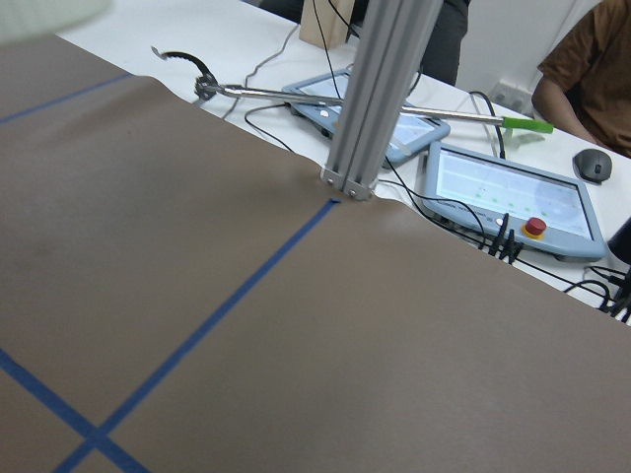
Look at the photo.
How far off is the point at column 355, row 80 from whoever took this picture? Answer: approximately 48.6 centimetres
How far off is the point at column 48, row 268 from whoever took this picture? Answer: approximately 42.2 centimetres
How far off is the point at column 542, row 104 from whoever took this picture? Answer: approximately 139.1 centimetres
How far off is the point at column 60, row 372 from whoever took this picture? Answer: approximately 35.5 centimetres
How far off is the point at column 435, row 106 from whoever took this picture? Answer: approximately 105.4 centimetres
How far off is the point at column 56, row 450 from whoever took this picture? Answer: approximately 31.6 centimetres
